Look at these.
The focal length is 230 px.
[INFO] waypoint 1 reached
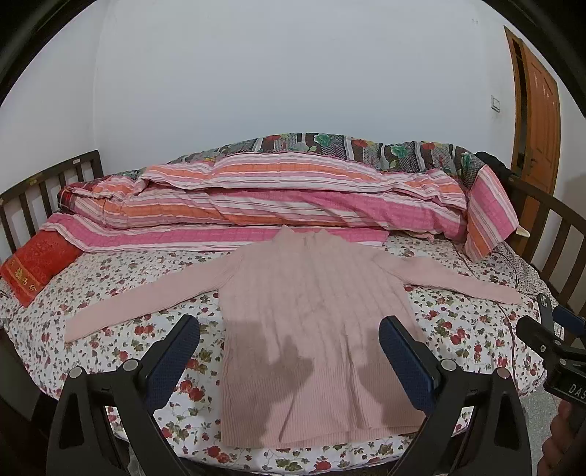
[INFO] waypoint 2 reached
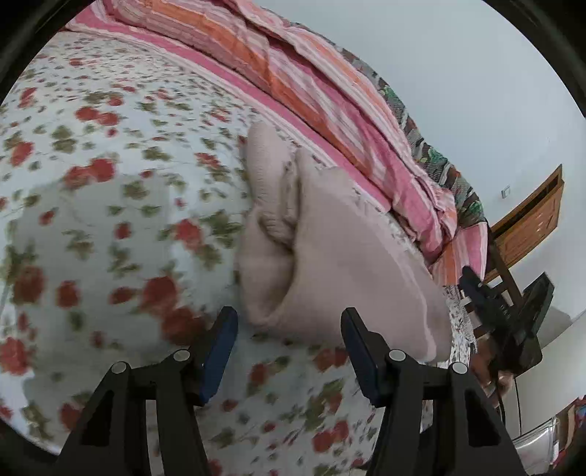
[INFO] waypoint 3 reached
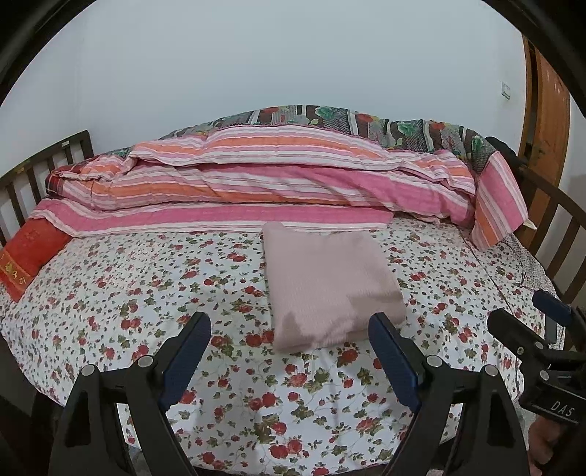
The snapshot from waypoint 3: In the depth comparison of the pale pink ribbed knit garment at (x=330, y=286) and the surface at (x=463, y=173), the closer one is the pale pink ribbed knit garment at (x=330, y=286).
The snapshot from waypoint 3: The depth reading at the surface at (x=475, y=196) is 20.4 inches.
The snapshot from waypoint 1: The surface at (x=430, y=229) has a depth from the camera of 24.2 inches.
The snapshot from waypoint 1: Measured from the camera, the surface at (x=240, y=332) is 13.5 inches away.
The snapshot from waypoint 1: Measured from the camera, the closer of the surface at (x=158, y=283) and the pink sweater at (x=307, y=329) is the pink sweater at (x=307, y=329).
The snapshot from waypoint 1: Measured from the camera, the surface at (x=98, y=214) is 22.8 inches away.
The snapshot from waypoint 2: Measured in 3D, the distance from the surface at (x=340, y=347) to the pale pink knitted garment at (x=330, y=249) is 2.8 inches.
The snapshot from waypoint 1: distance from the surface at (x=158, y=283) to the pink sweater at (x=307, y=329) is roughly 13.2 inches
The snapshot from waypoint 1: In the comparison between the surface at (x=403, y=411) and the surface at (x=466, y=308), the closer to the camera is the surface at (x=403, y=411).
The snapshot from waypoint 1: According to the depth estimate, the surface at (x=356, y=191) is 23.2 inches from the camera.
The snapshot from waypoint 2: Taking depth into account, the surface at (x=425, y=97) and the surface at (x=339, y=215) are 32.1 inches apart.
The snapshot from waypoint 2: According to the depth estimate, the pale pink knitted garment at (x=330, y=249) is 5.6 inches from the camera.
